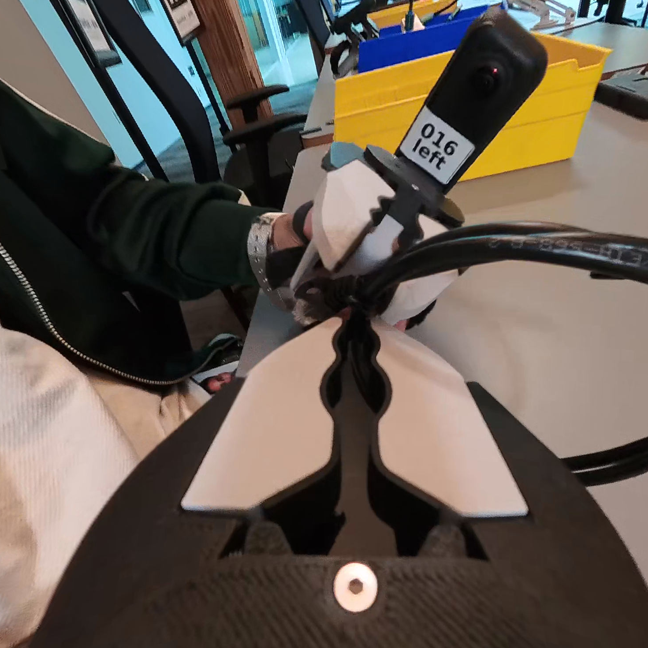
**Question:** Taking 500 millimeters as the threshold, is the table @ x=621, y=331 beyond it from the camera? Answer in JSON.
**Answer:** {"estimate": false}

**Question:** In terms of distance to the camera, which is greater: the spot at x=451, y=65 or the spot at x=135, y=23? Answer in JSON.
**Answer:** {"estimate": "spot at x=135, y=23"}

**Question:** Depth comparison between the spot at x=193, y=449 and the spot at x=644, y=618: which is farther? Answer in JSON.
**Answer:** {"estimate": "spot at x=193, y=449"}

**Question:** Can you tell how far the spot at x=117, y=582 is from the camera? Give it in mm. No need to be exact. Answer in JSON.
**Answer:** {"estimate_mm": 55}

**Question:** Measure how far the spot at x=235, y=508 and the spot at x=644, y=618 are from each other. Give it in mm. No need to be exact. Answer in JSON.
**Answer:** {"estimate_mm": 66}

